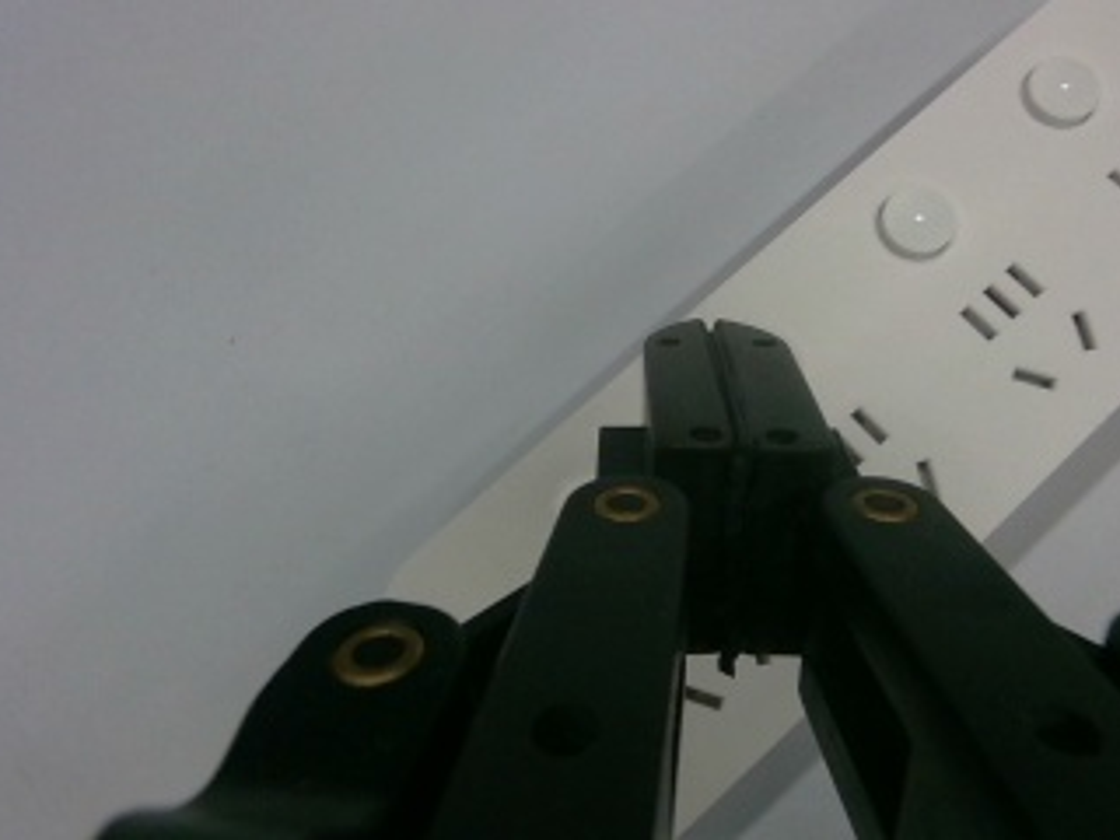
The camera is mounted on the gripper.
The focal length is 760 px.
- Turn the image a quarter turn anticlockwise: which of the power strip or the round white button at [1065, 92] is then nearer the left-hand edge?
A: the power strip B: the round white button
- B
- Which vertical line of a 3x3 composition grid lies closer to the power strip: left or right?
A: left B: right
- B
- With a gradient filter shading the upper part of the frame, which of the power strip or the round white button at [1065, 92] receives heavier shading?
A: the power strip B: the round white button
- B
